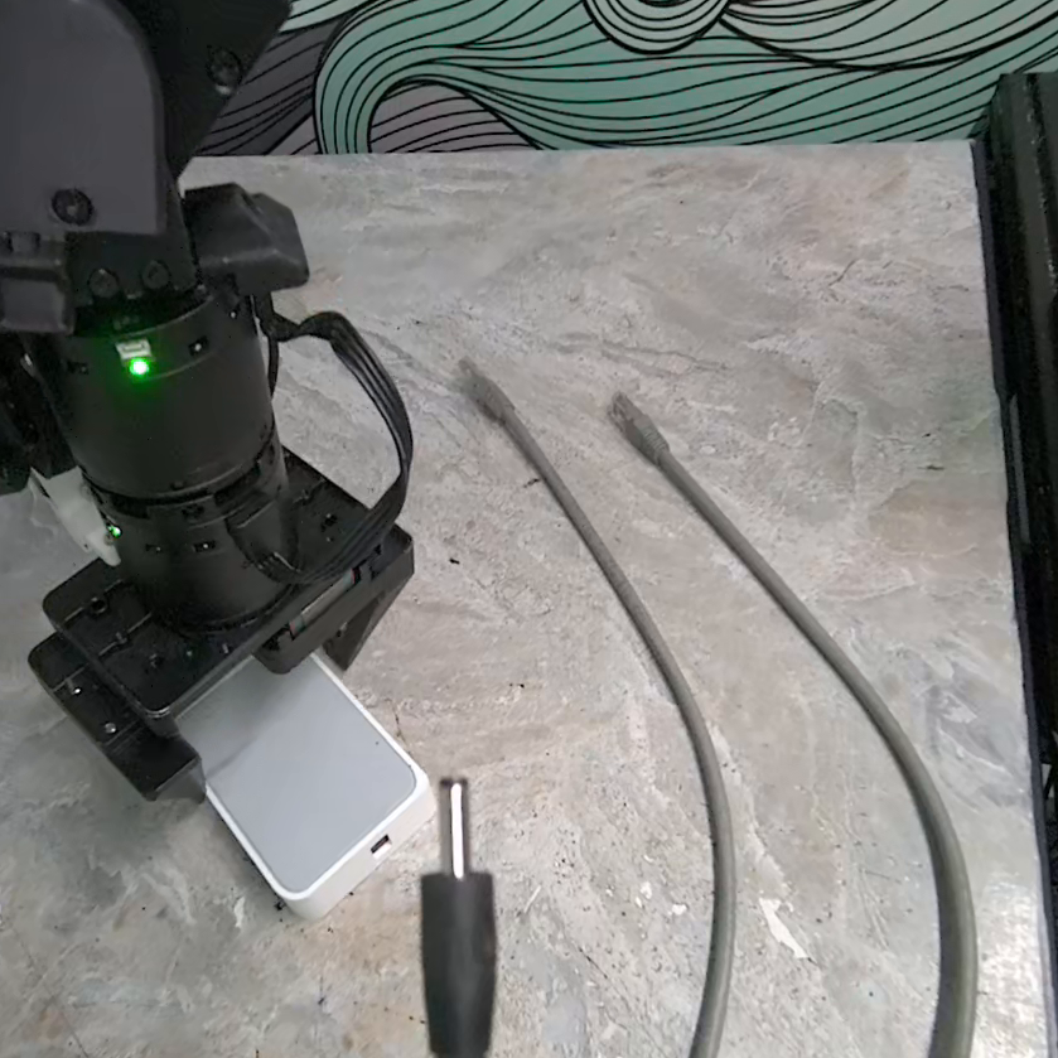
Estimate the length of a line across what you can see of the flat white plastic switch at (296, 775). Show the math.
True size ≈ 6.6 cm
Edge pixels: (231, 831), (369, 714)
Apparent size = √((369 - 231)² + (831 - 714)²) = 181 px
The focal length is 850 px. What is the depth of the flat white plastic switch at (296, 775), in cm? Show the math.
Depth = focal length · true size / apparent size = 850 · 6.6 / 181 = 31.0 cm
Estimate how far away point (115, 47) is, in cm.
13.5
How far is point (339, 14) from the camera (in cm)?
64.5
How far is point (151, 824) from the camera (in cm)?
36.7
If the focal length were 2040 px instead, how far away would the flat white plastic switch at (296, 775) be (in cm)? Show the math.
Depth = focal length · true size / apparent size = 2040 · 6.6 / 181 = 74.4 cm
